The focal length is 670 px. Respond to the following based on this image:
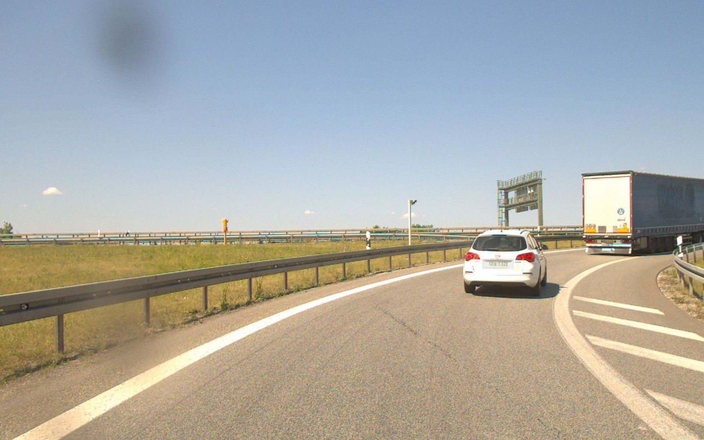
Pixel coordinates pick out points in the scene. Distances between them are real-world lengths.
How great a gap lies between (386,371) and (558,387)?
5.78 ft

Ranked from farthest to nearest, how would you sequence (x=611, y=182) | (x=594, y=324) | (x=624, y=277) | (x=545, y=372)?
(x=611, y=182)
(x=624, y=277)
(x=594, y=324)
(x=545, y=372)

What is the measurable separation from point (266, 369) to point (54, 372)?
2.12 m

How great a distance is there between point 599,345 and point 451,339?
2013 mm

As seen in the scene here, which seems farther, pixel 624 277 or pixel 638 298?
pixel 624 277

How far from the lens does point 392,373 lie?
7123mm

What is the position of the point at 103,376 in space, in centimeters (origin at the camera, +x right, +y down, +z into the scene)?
(-244, 146, 661)

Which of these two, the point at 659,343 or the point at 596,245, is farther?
the point at 596,245

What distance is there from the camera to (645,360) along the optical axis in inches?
313

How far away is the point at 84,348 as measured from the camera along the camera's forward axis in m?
8.22

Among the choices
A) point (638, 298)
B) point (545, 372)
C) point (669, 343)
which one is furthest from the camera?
point (638, 298)

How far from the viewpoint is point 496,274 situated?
14.5m

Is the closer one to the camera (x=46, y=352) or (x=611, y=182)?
(x=46, y=352)

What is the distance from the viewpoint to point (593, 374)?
7.12 m

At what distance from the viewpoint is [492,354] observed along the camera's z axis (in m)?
8.28

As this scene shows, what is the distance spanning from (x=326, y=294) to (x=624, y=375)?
27.8ft

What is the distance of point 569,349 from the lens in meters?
8.62

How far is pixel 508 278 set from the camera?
1442cm

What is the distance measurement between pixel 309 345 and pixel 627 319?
6220 mm

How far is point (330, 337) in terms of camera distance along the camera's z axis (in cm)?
916

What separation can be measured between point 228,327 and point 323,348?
2171 mm

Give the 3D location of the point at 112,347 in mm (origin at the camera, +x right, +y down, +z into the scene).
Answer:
(-2926, 1481, 8226)

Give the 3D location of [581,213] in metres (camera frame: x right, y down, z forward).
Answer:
(11.76, -0.32, 33.92)
